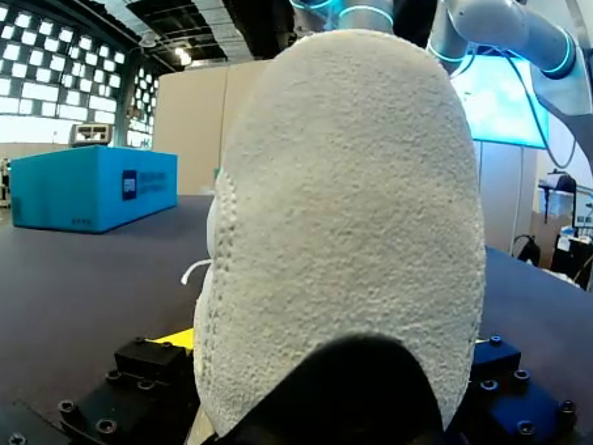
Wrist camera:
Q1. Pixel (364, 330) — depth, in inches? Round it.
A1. 2 inches

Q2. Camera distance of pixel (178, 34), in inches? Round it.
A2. 230 inches

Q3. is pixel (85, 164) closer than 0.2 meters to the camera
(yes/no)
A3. No

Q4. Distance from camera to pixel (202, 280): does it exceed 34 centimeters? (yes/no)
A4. No

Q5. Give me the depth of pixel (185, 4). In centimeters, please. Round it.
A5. 458 centimeters

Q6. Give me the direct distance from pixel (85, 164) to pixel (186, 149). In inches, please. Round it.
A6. 93 inches

